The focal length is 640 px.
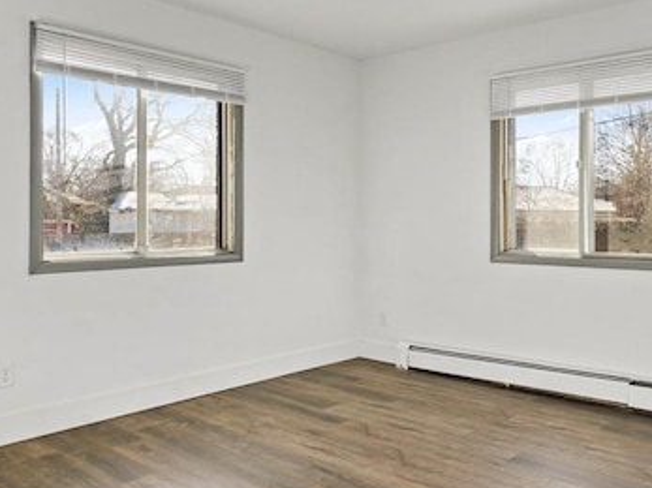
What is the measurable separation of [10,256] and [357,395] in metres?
2.23

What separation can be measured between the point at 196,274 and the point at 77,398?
40.3 inches

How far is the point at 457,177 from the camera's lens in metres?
4.80

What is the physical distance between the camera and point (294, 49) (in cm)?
496

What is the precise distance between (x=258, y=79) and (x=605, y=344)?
3057 millimetres

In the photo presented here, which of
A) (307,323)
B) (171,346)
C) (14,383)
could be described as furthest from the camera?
(307,323)

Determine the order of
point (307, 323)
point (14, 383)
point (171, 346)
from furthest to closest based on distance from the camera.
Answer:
point (307, 323), point (171, 346), point (14, 383)

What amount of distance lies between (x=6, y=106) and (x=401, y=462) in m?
2.74

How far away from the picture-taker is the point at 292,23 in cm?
450

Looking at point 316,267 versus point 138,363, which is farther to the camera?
point 316,267

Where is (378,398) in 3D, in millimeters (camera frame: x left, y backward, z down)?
(-362, -4254, 1024)

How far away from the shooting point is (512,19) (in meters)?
4.20

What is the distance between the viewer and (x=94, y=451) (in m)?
3.46

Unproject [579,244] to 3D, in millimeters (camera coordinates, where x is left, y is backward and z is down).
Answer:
(-1732, -4155, 9)

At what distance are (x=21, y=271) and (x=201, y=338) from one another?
124cm

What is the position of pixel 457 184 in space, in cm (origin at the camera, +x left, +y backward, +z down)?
(-102, -480, -46)

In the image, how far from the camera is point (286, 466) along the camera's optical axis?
3144mm

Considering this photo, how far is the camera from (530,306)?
436 cm

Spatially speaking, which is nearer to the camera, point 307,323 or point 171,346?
point 171,346

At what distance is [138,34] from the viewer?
159 inches

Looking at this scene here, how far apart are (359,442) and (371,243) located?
7.45ft

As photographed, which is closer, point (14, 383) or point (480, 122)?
point (14, 383)

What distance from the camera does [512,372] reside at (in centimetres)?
436
